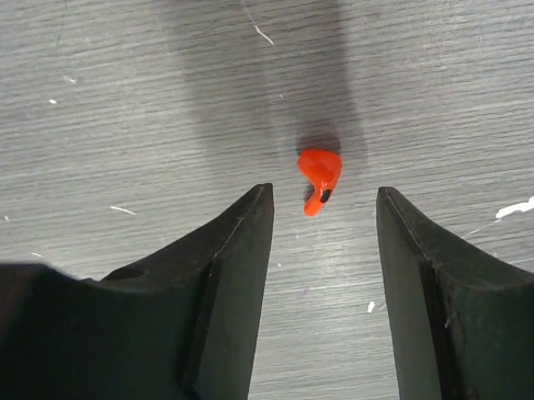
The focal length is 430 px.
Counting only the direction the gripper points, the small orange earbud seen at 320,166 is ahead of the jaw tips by 1.4 cm.
